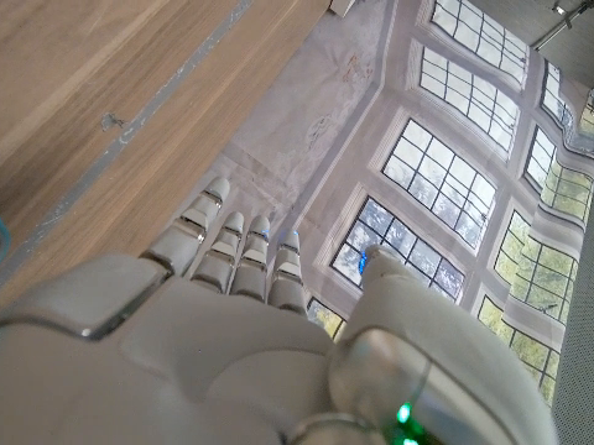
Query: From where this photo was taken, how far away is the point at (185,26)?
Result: It's about 0.242 m away.
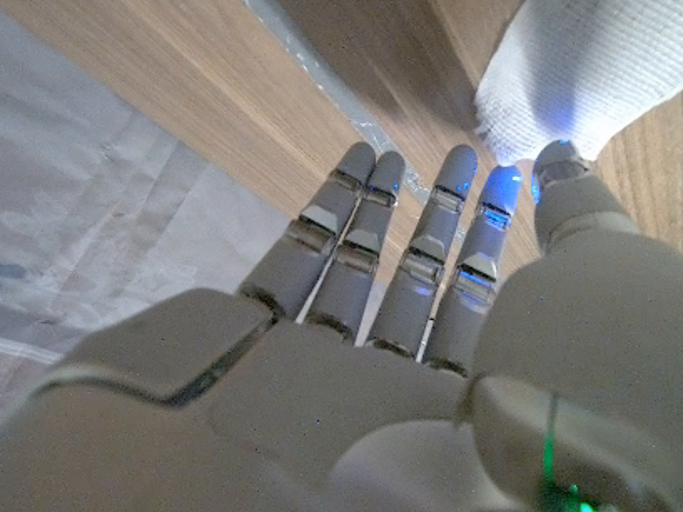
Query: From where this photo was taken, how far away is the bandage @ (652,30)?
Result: It's about 0.085 m away.
